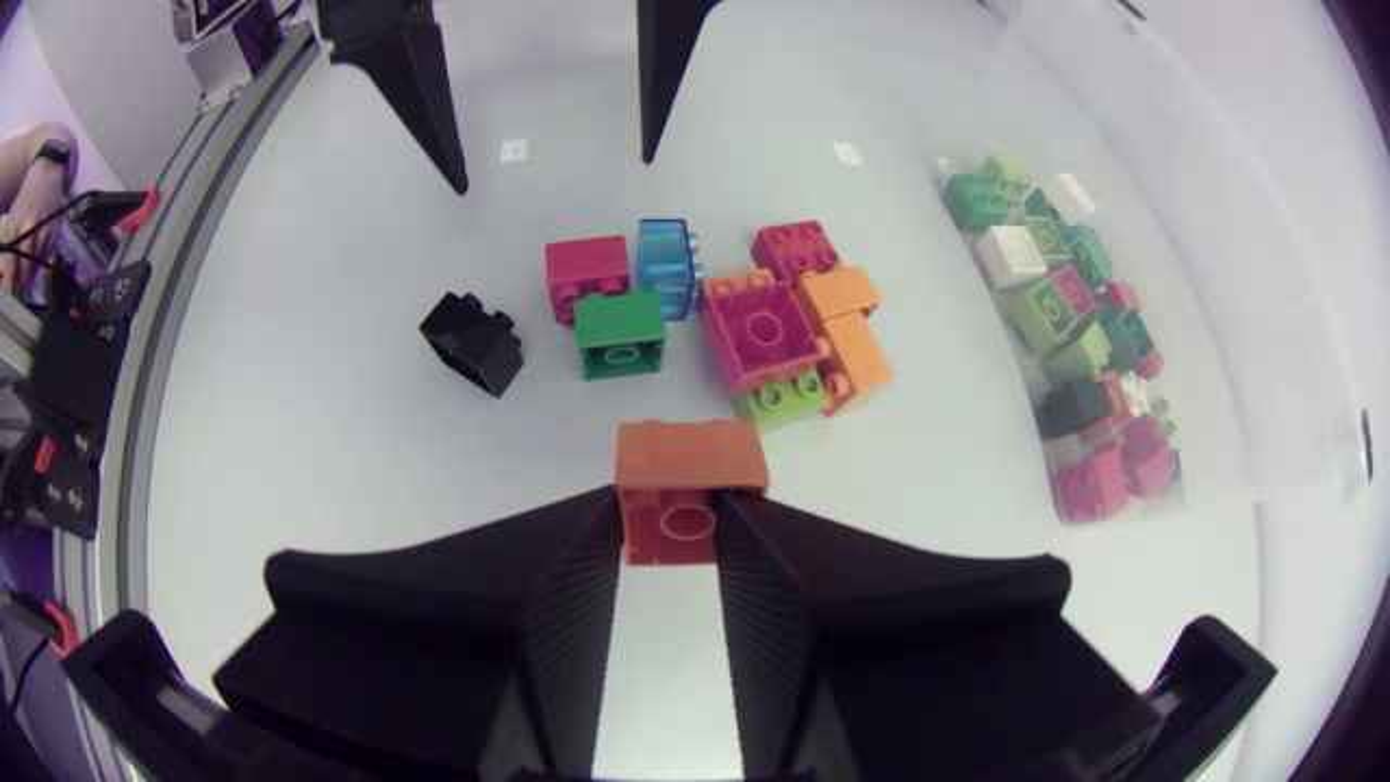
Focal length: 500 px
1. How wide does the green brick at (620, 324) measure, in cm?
3.1 centimetres
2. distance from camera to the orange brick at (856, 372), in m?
0.176 metres
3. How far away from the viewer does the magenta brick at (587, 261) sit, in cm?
18.3 centimetres
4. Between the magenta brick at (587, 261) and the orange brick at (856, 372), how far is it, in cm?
11.0 centimetres
